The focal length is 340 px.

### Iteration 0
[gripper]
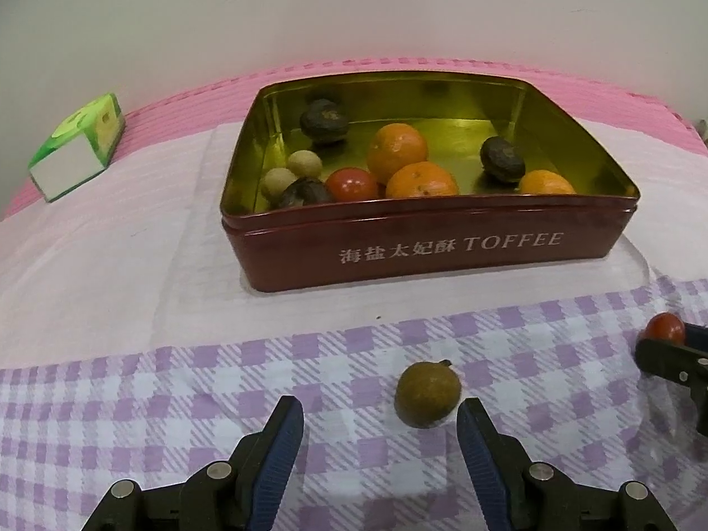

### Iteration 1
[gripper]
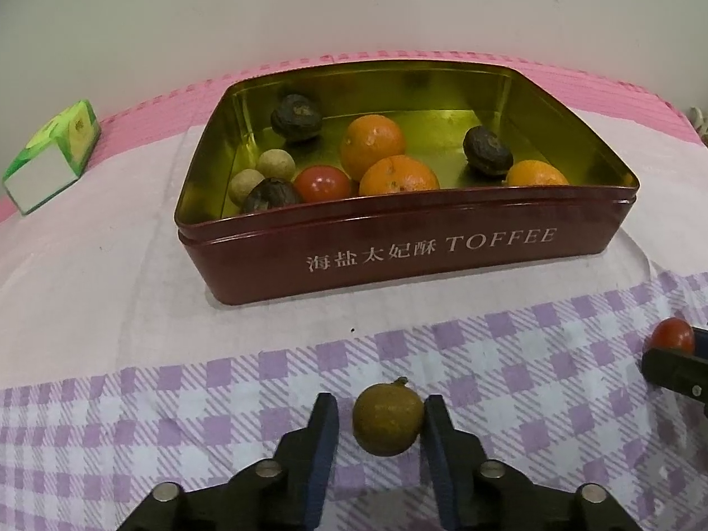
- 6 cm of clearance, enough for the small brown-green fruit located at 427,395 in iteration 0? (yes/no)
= yes
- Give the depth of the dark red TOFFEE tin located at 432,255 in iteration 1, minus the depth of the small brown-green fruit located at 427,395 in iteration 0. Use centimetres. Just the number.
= 2.8
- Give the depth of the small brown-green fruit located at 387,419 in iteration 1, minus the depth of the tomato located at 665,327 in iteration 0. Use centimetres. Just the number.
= -3.0
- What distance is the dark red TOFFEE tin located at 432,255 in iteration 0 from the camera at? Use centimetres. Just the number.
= 16.9
